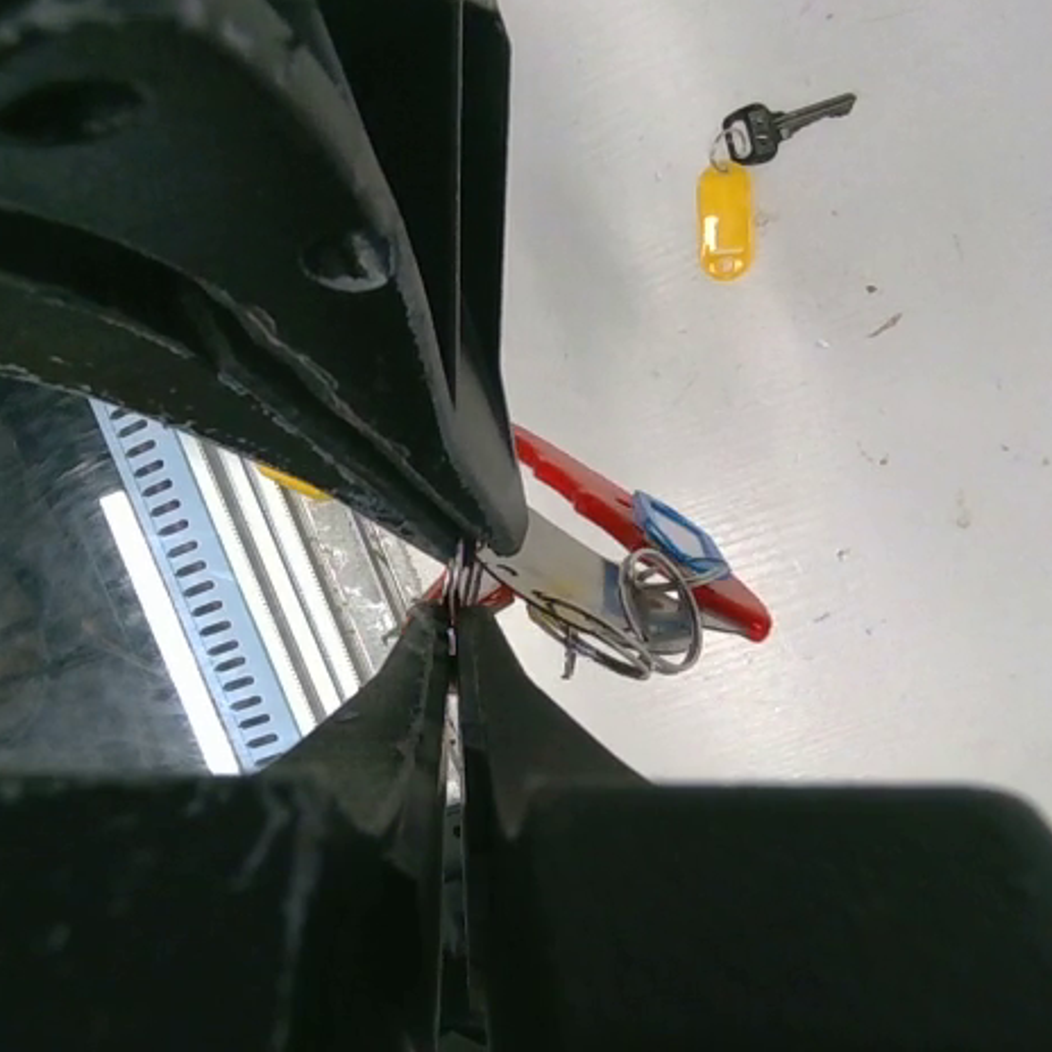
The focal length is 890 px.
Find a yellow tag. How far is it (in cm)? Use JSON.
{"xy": [724, 191], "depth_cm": 36.7}
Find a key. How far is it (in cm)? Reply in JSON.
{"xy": [765, 128], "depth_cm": 36.4}
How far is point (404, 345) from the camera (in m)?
0.091
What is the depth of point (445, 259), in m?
0.111
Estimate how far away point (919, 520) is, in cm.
37.5
